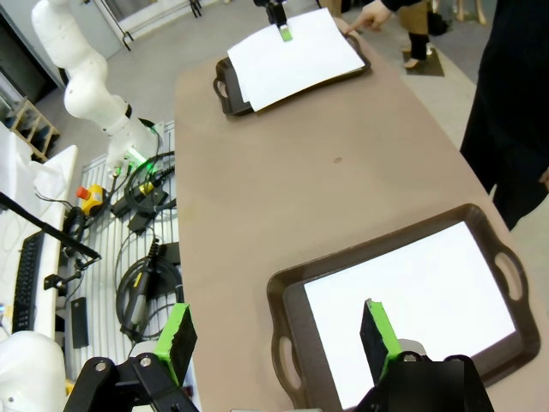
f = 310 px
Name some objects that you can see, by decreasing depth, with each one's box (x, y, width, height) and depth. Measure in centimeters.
wooden shelf: [10, 99, 49, 63]; 257.9 cm
brown tray: [213, 34, 158, 82]; 83.1 cm
black keyboard: [12, 232, 33, 101]; 77.0 cm
white paper sheet: [228, 9, 136, 102]; 75.1 cm
brown tray: [267, 204, 273, 208]; 47.8 cm
white paper sheet: [305, 222, 210, 187]; 42.9 cm

